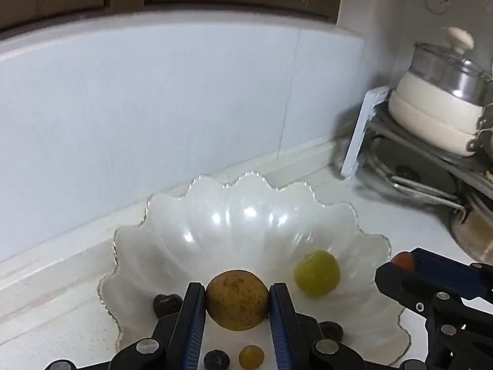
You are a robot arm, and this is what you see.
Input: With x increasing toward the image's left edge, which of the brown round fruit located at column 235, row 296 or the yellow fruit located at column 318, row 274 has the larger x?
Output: the brown round fruit
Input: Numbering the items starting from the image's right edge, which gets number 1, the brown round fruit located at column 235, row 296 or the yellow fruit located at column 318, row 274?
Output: the yellow fruit
